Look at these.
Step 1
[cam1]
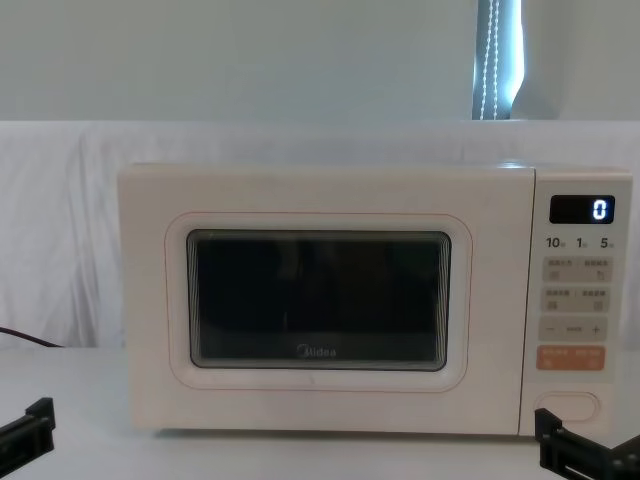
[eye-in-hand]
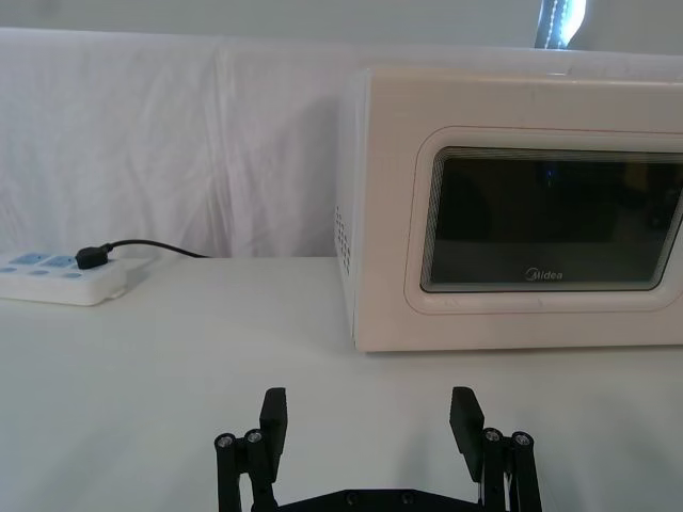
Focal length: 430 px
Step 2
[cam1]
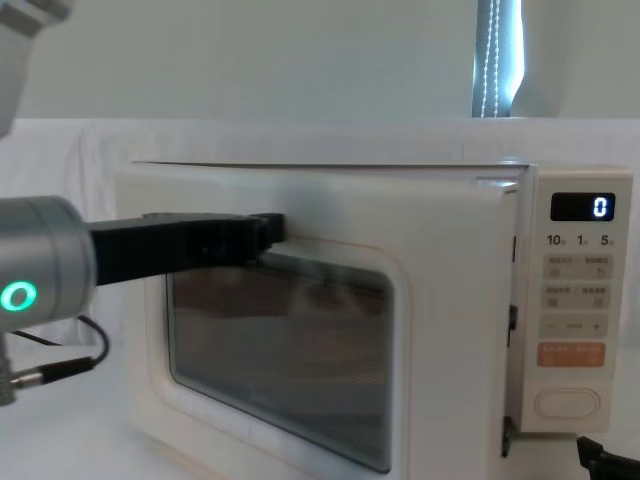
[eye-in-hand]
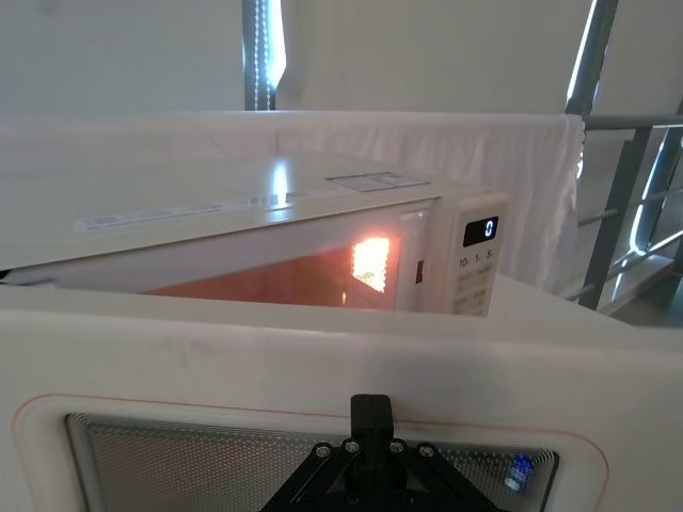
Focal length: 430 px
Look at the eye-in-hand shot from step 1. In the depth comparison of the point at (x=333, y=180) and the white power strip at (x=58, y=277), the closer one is the white power strip at (x=58, y=277).
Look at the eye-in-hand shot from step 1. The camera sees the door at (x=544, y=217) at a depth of 35.7 cm.
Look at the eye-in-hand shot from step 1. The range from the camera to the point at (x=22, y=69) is 56.8 cm.
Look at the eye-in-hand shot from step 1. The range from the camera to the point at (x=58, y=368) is 37.3 cm.
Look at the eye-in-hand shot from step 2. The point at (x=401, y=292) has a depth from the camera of 40.3 cm.
